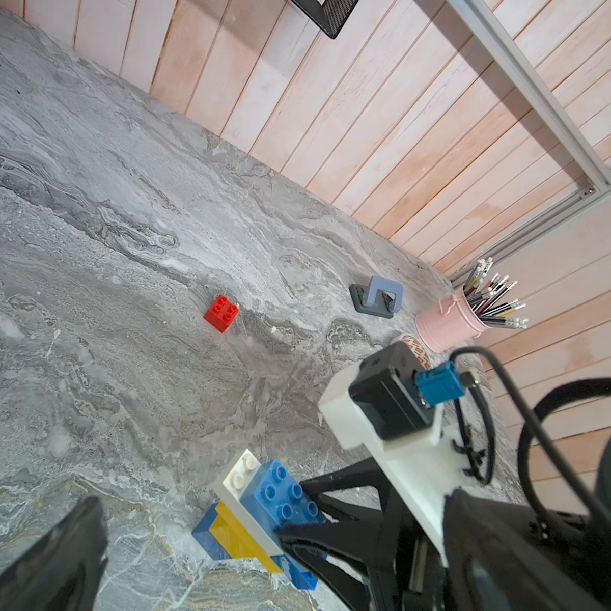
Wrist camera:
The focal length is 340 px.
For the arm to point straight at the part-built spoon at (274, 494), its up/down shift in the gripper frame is 0.112 meters down.
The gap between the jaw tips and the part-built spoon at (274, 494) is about 0.143 meters.
